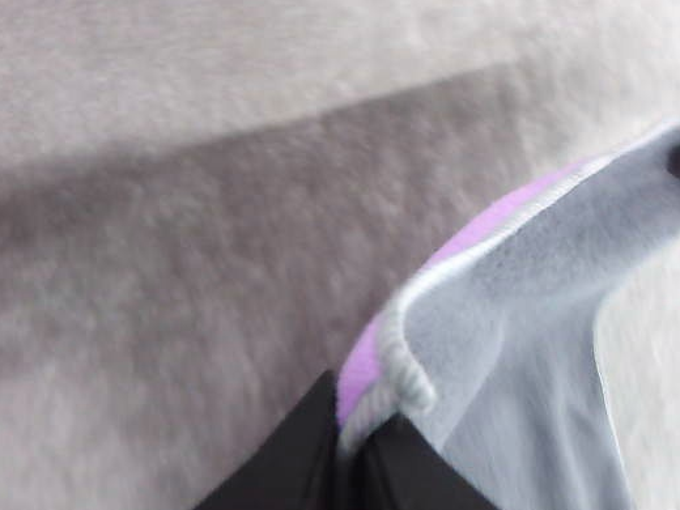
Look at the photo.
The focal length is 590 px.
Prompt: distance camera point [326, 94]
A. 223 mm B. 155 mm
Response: A

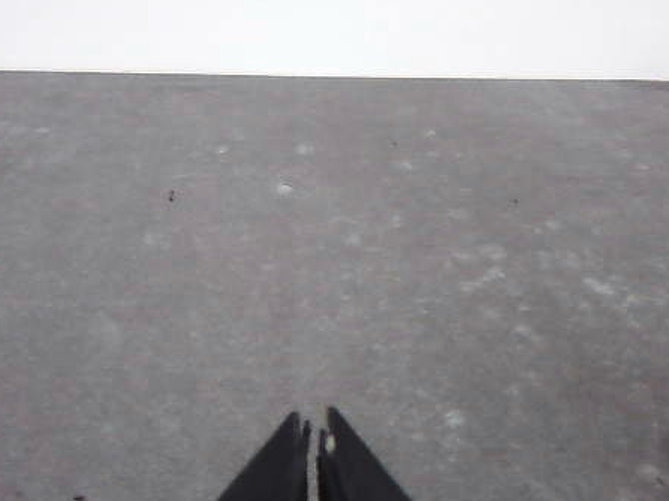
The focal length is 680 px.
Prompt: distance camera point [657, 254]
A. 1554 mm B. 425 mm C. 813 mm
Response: B

